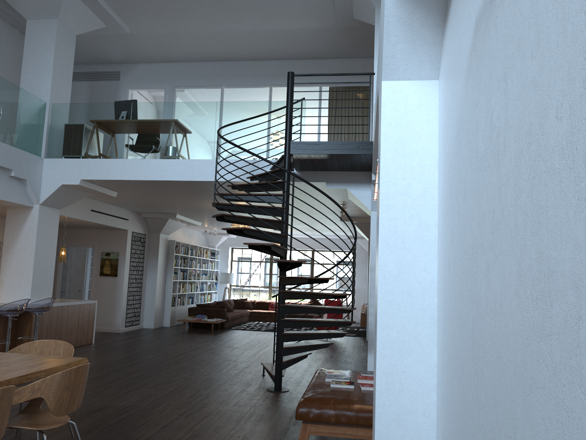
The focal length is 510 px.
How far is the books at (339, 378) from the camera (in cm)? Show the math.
Edges: (325, 377), (350, 377)
Real size ≈ 26.0 cm
Size in pixels = 350 - 325 = 25 px
Distance = focal length * real size / size in pixels = 510 * 26.0 / 25 = 530.4 cm
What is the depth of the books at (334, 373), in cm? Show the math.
Edges: (324, 372), (344, 373)
Real size ≈ 21.7 cm
Size in pixels = sqrt((344 - 324)^2 + (373 - 372)^2) = 20 px
Distance = focal length * real size / size in pixels = 510 * 21.7 / 20 = 553.4 cm
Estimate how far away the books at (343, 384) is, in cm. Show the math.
Edges: (330, 383), (354, 385)
Real size ≈ 22.8 cm
Size in pixels = sqrt((354 - 330)^2 + (385 - 383)^2) = 24 px
Distance = focal length * real size / size in pixels = 510 * 22.8 / 24 = 484.5 cm
